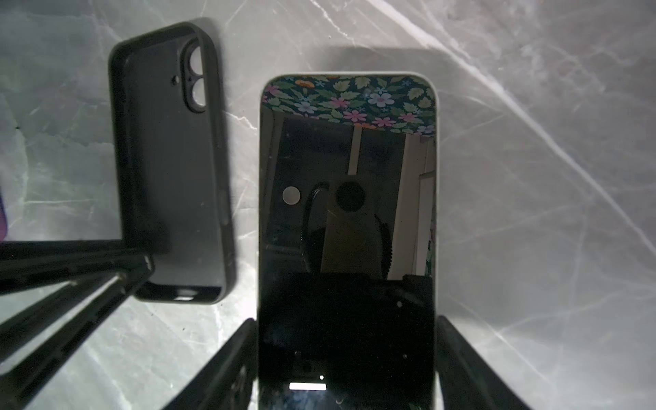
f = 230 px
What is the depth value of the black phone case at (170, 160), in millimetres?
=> Looks like 146 millimetres.
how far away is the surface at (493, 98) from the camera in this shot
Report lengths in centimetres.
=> Maybe 10.7 centimetres.
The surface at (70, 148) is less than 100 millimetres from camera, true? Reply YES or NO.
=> NO.
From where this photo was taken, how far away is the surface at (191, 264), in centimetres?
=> Roughly 14.5 centimetres.
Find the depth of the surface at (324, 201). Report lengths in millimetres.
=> About 93 millimetres from the camera.
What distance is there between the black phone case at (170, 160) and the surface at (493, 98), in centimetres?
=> approx 18.5 centimetres
